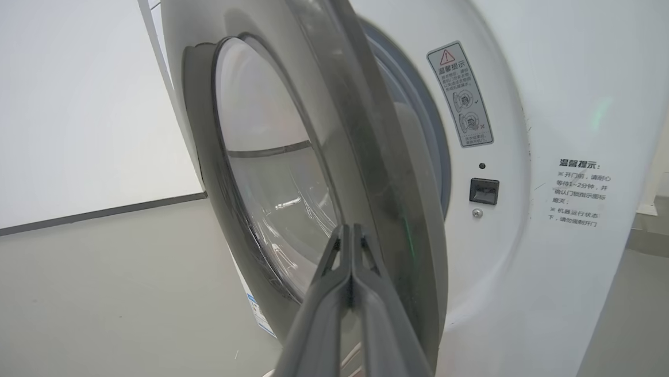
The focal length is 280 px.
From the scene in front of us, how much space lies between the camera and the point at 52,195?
1.29 meters

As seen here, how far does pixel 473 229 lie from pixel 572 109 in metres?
0.13

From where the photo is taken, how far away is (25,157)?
47.51 inches

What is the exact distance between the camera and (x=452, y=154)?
258 mm

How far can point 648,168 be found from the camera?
6.43 inches

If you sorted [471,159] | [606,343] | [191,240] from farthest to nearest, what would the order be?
[191,240] → [606,343] → [471,159]

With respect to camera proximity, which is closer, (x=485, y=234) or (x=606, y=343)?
(x=485, y=234)

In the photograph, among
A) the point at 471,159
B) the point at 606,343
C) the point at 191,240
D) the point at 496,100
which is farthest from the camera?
the point at 191,240

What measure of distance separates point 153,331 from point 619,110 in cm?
103.3

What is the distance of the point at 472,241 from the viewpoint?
0.904 feet

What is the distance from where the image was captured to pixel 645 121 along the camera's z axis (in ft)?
0.51

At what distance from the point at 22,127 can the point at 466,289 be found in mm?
1777

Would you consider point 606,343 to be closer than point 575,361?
No

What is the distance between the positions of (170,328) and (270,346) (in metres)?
0.32

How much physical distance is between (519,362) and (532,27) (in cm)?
29.7

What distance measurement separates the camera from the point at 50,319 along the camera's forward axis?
0.88 meters

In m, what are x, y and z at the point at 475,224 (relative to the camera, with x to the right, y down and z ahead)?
(0.135, 0.034, 0.267)

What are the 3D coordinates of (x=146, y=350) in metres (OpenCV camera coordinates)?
(-0.493, 0.424, 0.735)

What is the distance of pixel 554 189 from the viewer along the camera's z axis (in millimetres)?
200

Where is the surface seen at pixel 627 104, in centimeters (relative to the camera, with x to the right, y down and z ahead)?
(17.7, -5.1, 15.9)

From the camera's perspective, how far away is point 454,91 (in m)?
0.24

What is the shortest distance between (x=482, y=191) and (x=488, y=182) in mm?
11

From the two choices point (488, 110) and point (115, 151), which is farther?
point (115, 151)
